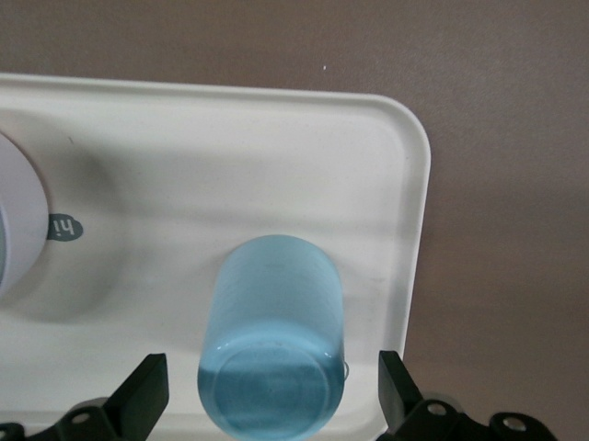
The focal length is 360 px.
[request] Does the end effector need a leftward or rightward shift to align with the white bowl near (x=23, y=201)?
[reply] From what I can see, left.
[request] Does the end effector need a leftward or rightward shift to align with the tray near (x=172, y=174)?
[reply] From what I can see, left.
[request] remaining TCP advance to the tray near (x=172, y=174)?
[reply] Approx. 3.5 cm.
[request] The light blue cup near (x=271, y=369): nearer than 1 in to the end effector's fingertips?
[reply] No.
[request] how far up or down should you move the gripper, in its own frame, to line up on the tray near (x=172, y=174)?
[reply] Move the gripper 8.7 cm up.
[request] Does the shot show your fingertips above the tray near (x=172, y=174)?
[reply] No.
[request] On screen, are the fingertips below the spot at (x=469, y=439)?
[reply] No.
